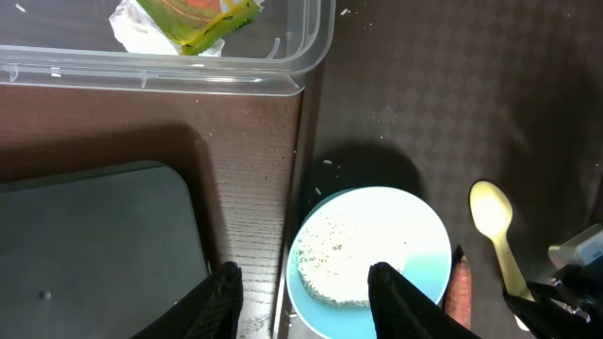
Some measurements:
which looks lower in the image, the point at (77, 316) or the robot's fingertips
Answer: In the image, the point at (77, 316) appears lower than the robot's fingertips.
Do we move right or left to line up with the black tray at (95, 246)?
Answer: Left!
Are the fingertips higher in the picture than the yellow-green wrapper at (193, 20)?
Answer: No.
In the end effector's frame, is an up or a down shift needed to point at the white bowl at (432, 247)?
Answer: To aim directly at the white bowl at (432, 247), the end effector must shift, in its own frame, down.
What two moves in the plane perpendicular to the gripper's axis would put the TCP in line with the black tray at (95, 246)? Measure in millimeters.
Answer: The alignment correction needed for the black tray at (95, 246) in the tool frame is 158 millimeters to the left and 82 millimeters down.
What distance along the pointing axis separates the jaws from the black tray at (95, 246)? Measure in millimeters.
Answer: 111 millimeters or so.
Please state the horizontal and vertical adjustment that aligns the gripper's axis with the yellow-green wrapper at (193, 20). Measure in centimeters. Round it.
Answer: Shift 6 centimeters to the left and 7 centimeters up.
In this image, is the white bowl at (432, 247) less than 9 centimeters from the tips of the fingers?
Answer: no
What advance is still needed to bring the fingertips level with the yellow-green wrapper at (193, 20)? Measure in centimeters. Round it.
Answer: About 12 centimeters along the axis.
